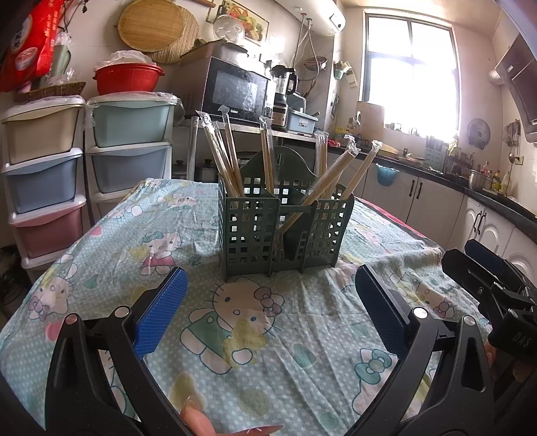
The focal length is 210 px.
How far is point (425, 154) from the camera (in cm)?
148.5
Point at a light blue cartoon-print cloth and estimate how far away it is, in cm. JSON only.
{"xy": [289, 348], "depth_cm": 16.1}
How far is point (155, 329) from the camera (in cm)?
6.9
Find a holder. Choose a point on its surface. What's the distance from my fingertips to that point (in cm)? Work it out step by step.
Where the fingertips would meet: pixel (267, 268), depth ~ 13.1 cm
Holder: pixel (252, 247), depth ~ 24.8 cm
Ahead = object depth - fingertip depth = 24.8 - 13.1 = 11.7 cm
Right of the fingertips ~ -1.8 cm
Down from the fingertips ~ 0.6 cm
Distance = sqrt(ahead**2 + right**2 + down**2) = sqrt(11.7**2 + (-1.8)**2 + 0.6**2) = 11.9 cm
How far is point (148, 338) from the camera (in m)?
0.06
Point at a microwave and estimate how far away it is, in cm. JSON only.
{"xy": [207, 84], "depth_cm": 67.7}
